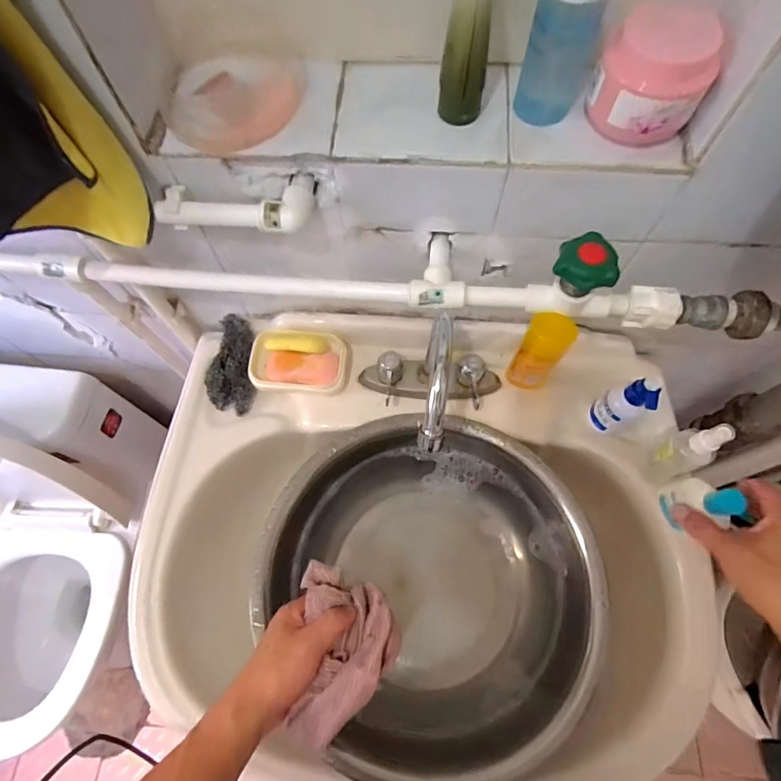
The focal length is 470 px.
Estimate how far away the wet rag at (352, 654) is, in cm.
42.0
